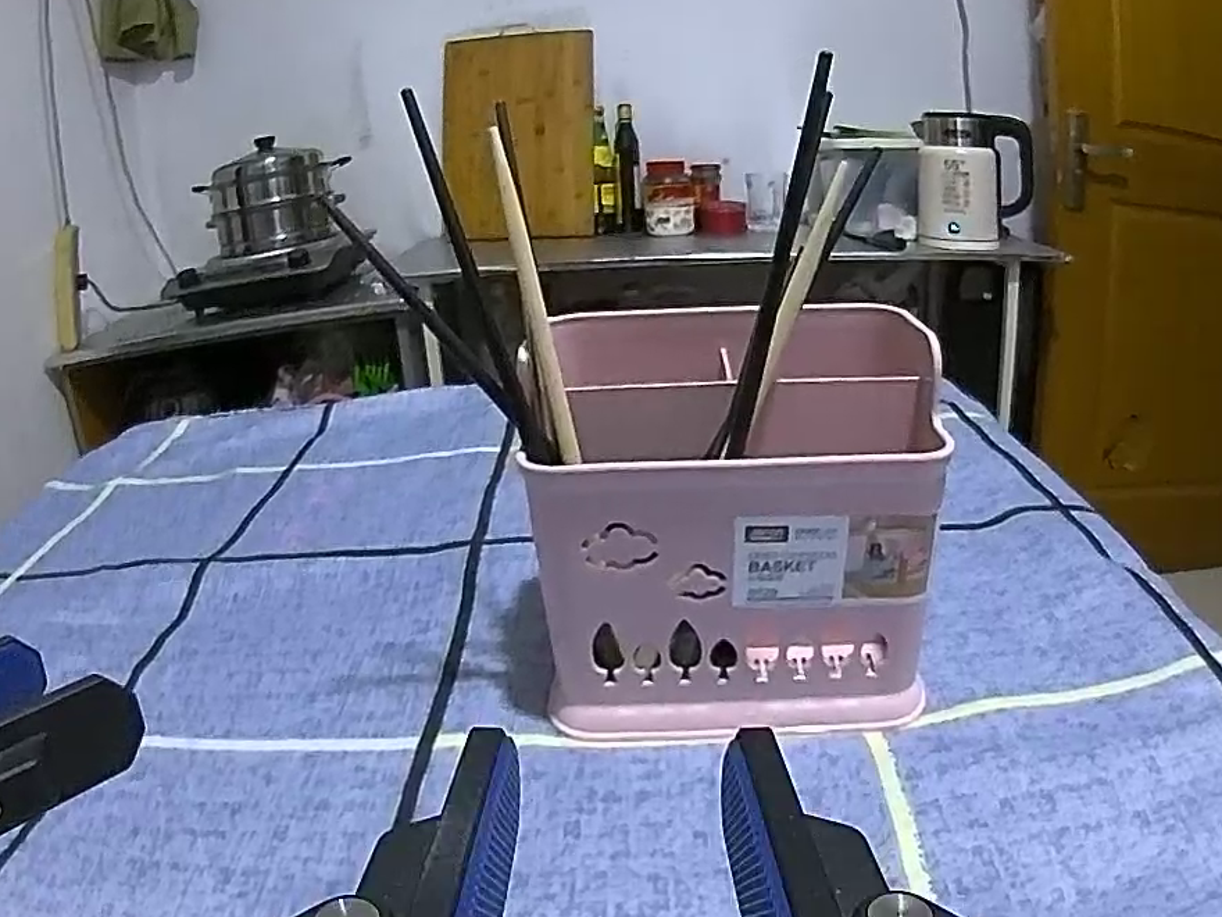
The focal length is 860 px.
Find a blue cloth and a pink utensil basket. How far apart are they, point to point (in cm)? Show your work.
Blue cloth: pixel (1101, 785), depth ≈ 25.8 cm
Pink utensil basket: pixel (754, 591), depth ≈ 28.9 cm
Offset across the image ≈ 14.2 cm
Depth offset = 28.9 - 25.8 = 3.1 cm
Straight-line distance = sqrt(offset across the image^2 + depth offset^2) = sqrt(14.2^2 + 3.1^2) = 14.5 cm
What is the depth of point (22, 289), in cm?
121.0
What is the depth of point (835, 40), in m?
1.510
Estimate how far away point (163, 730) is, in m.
0.330
